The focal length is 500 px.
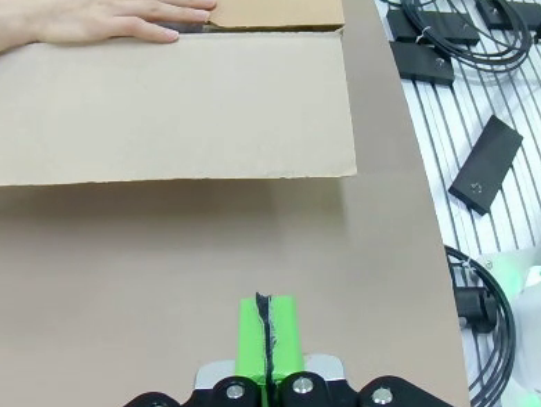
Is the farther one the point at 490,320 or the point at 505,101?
the point at 505,101

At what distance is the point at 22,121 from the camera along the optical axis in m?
0.354

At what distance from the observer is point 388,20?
0.749 meters

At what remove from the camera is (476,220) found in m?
0.621

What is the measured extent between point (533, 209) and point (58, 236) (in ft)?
1.961

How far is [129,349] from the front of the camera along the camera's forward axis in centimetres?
38.4

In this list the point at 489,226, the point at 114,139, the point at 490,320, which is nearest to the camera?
the point at 114,139

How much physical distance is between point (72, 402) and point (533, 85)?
0.786m

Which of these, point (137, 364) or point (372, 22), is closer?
point (137, 364)

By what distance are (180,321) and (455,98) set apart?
0.531 m

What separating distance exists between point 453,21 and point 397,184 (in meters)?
0.437

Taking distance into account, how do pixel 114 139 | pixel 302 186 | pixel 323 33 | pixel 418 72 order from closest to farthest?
1. pixel 114 139
2. pixel 323 33
3. pixel 302 186
4. pixel 418 72

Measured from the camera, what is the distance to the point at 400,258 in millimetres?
438

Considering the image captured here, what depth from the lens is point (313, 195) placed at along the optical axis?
1.492 feet

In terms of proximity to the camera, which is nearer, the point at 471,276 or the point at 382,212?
the point at 382,212

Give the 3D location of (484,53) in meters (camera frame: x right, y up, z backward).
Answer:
(0.356, 0.242, -0.749)

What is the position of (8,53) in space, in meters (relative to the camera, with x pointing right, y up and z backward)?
(-0.222, 0.128, -0.374)

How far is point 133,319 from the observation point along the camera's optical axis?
15.56 inches

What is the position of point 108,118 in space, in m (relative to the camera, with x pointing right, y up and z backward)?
(-0.122, 0.064, -0.362)

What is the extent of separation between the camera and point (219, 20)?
0.414 metres

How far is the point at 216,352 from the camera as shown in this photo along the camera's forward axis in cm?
39.1

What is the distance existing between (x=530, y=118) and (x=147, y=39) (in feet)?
1.968

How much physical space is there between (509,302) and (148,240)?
0.430 meters
